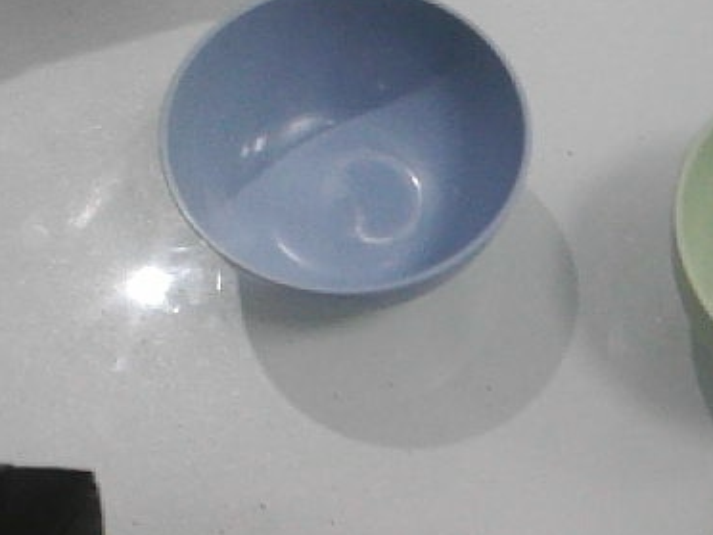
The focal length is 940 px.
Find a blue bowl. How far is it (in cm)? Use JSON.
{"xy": [344, 131], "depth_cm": 40.4}
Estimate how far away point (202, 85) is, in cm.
36.3
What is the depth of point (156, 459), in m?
0.350
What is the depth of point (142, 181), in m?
0.399
